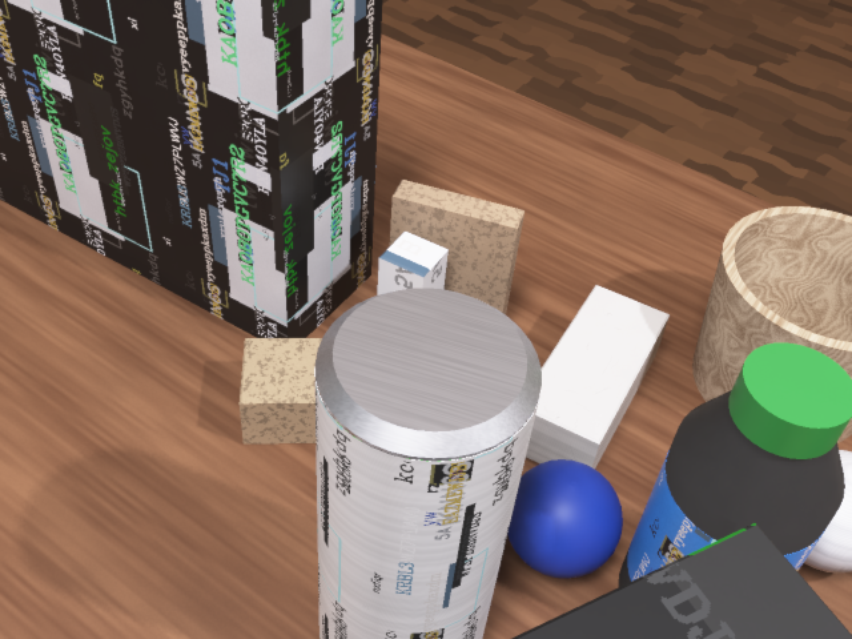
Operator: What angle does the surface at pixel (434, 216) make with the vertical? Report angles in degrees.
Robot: 0°
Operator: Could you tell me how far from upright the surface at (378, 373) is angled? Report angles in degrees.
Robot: 90°
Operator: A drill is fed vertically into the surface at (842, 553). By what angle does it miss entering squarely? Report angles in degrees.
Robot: 79°
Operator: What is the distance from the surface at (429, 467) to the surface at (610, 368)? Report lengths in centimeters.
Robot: 17.7 cm
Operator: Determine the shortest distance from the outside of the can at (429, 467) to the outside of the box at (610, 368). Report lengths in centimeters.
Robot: 6.0 cm
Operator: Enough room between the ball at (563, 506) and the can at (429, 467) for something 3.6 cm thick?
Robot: no
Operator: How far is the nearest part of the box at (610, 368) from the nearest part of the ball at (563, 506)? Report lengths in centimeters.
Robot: 1.2 cm
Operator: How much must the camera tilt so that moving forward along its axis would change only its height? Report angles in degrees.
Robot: 45°
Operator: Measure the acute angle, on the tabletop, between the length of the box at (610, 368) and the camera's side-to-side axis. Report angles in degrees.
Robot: 61°
